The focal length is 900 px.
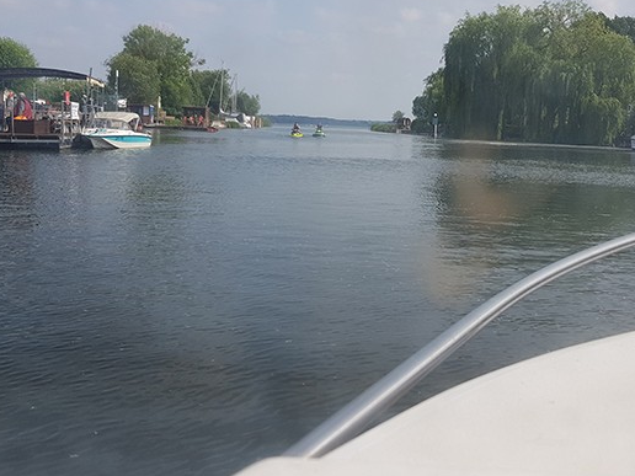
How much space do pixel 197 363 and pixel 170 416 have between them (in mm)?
1146

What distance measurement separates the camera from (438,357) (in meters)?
2.27

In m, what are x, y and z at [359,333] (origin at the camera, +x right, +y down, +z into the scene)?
(0.39, 0.86, 8.19)

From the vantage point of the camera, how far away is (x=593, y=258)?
307 cm

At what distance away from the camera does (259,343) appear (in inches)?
305

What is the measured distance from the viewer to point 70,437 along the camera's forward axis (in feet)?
18.7

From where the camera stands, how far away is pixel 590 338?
8.07m

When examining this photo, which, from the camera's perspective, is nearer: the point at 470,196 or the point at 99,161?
the point at 470,196

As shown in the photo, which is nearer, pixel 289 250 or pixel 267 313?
pixel 267 313

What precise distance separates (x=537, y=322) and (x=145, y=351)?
145 inches

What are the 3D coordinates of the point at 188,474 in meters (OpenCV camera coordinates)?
(-0.71, 1.31, 5.15)

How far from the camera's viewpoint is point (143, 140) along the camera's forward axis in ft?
139

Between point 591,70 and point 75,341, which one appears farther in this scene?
point 591,70

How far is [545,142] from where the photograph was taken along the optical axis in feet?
183

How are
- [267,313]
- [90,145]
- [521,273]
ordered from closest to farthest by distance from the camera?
[267,313], [521,273], [90,145]

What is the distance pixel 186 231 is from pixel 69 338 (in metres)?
6.41

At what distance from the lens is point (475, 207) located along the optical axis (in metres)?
19.1

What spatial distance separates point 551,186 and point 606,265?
44.8 ft

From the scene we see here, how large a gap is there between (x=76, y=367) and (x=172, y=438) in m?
1.68

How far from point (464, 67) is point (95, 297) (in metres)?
49.1

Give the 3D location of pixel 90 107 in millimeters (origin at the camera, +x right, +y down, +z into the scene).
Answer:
(-10609, -6131, 43006)

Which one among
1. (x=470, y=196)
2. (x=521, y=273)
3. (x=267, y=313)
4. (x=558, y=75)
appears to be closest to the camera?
(x=267, y=313)

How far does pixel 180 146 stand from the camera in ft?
157
